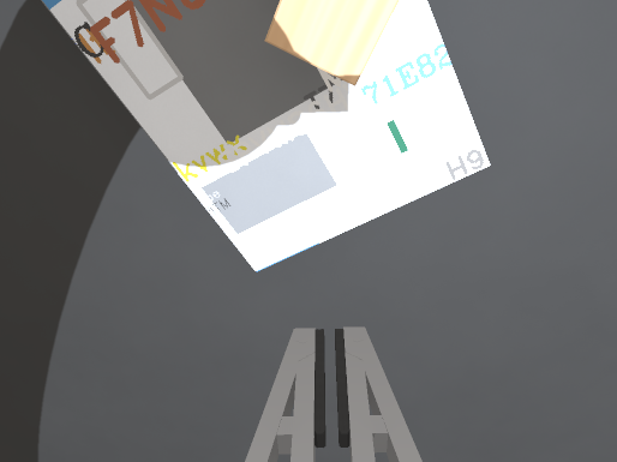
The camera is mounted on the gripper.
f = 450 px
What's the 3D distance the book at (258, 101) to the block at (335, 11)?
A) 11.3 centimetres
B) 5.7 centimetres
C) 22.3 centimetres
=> B) 5.7 centimetres
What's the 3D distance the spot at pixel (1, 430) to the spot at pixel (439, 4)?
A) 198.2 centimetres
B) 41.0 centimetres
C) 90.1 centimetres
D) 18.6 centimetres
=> B) 41.0 centimetres
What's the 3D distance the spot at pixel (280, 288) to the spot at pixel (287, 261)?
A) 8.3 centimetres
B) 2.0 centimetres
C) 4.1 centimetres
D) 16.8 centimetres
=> B) 2.0 centimetres
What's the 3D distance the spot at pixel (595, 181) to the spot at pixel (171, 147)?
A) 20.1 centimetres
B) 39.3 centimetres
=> A) 20.1 centimetres
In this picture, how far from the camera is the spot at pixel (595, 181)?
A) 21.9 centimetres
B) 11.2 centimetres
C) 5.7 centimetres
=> A) 21.9 centimetres
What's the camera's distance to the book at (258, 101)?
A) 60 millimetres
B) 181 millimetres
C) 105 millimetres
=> B) 181 millimetres
